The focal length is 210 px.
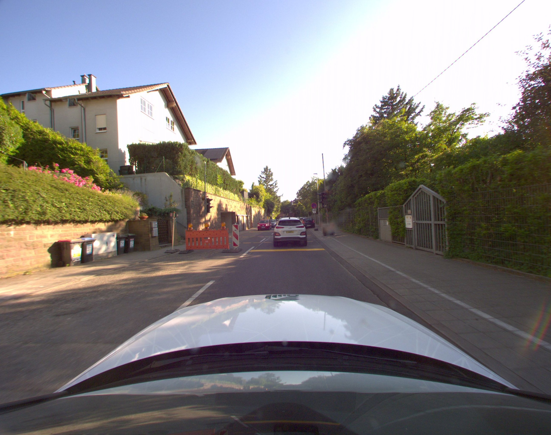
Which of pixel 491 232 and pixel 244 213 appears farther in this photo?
pixel 244 213

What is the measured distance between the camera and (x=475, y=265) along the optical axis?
17.1ft

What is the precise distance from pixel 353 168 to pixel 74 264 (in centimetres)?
1649

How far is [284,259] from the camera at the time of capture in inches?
301

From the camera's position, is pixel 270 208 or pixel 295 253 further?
pixel 270 208

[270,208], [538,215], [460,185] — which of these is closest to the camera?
[538,215]

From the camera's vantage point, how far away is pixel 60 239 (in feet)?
24.3

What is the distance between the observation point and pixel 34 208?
6328 mm

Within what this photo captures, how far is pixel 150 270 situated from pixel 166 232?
6.62m

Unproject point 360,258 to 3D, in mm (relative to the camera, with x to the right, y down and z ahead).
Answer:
(2719, 1396, 6921)

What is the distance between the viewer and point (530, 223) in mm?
4215

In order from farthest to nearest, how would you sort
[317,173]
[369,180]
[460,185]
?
[317,173] > [369,180] > [460,185]

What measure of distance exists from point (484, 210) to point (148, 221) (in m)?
13.3

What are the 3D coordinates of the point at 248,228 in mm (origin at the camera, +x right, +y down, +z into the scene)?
(-4815, 1821, 31917)

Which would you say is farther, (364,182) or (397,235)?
(364,182)

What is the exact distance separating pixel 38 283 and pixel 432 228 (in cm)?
1136

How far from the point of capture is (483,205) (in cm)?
551

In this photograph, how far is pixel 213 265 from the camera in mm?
6909

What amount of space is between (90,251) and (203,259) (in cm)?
435

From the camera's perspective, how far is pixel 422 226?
24.7ft

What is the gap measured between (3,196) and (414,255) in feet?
40.4

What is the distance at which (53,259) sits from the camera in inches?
281

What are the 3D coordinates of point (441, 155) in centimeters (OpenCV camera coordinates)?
(760, -280, 968)
